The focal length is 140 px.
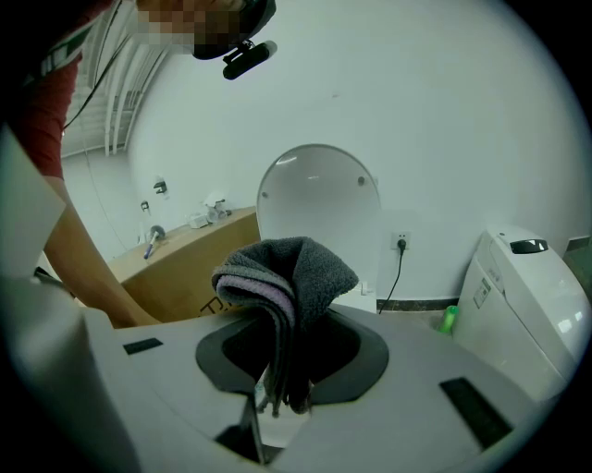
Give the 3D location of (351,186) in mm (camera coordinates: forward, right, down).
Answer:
(313, 130, -113)

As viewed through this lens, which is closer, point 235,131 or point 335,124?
point 335,124

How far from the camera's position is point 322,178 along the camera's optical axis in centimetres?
33.9

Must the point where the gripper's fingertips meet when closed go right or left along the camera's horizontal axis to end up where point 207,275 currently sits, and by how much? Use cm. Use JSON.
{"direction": "left", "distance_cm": 26.6}

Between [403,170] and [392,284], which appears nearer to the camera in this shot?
[403,170]

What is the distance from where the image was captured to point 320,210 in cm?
37.1

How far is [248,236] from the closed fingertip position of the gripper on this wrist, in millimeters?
466

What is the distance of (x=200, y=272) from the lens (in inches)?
13.89

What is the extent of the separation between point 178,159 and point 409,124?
141.9cm

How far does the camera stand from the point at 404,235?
0.496 meters

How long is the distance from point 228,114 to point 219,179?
0.373 meters

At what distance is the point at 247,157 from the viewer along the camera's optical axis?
24.51 inches

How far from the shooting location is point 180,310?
285 mm

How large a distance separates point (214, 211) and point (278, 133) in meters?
0.474

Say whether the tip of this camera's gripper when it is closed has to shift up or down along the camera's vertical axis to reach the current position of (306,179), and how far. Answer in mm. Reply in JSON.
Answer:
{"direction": "up", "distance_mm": 196}

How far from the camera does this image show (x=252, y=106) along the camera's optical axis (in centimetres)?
51.6

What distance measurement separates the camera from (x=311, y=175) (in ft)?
1.138

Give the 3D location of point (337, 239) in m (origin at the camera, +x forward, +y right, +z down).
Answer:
(0.373, 0.110, 0.018)

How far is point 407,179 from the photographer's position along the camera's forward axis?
419 mm

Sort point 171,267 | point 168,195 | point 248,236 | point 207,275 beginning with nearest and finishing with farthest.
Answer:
point 171,267 < point 207,275 < point 248,236 < point 168,195

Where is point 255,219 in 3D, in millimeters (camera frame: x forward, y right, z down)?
(568, -172, -57)

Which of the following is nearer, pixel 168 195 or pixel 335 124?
pixel 335 124

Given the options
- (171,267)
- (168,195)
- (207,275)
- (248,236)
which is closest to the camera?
(171,267)

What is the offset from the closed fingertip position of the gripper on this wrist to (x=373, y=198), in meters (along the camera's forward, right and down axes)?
(0.191, 0.185, -0.135)

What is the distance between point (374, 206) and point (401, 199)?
0.901 feet

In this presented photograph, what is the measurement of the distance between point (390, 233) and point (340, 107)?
536 millimetres

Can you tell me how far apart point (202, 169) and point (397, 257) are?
119.4cm
